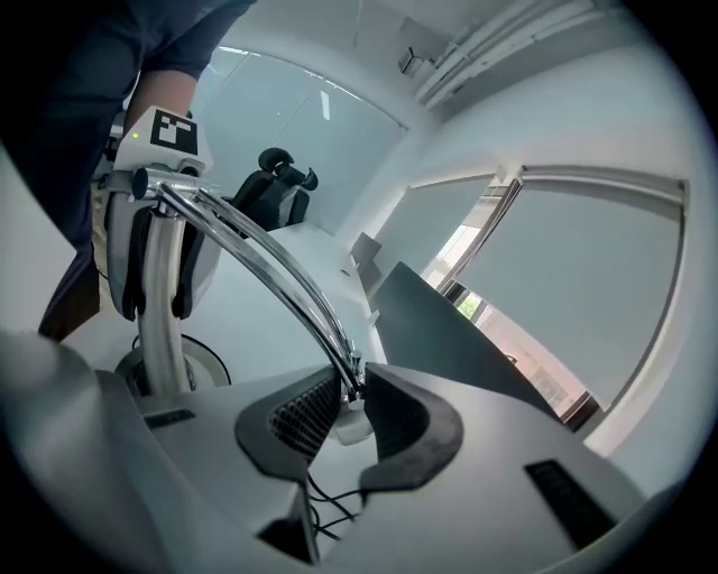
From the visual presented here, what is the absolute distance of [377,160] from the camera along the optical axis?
166.1cm

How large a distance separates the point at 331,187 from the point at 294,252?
1326mm

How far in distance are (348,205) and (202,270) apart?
1948 millimetres

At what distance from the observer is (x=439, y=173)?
43.54 inches

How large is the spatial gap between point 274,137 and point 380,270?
190.9cm

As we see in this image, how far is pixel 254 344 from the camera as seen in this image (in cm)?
28.3

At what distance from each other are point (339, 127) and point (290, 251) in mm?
1730

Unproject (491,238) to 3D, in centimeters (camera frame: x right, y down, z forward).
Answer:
(57.9, -18.9, 60.4)

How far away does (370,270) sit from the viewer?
1459 millimetres

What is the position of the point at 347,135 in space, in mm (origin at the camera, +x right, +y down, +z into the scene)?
(-111, -1631, 1526)

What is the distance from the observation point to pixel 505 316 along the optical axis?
0.426m

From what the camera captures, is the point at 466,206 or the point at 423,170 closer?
the point at 466,206

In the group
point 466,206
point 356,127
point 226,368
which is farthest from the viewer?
point 356,127

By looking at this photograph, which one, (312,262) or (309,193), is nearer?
(312,262)

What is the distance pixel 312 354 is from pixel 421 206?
4.415 feet

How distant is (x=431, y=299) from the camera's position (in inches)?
16.67

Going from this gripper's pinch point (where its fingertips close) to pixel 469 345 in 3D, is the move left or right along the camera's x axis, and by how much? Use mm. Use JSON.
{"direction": "right", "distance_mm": 216}

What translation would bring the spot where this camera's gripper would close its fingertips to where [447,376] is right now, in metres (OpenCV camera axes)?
(0.178, 0.127, 0.170)

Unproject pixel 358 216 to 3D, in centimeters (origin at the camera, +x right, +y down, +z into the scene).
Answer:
(1.4, -76.0, 189.5)

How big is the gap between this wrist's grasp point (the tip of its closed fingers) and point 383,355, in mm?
448

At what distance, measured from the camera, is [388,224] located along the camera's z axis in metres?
1.723

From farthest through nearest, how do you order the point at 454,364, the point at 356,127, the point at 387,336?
the point at 356,127
the point at 387,336
the point at 454,364

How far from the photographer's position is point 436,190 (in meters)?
1.160

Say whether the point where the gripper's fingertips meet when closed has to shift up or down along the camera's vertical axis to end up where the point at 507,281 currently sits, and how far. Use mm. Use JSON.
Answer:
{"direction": "up", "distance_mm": 54}

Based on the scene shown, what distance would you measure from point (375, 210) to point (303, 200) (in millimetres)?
839

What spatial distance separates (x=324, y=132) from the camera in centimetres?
149.7

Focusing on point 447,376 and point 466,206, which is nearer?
point 447,376
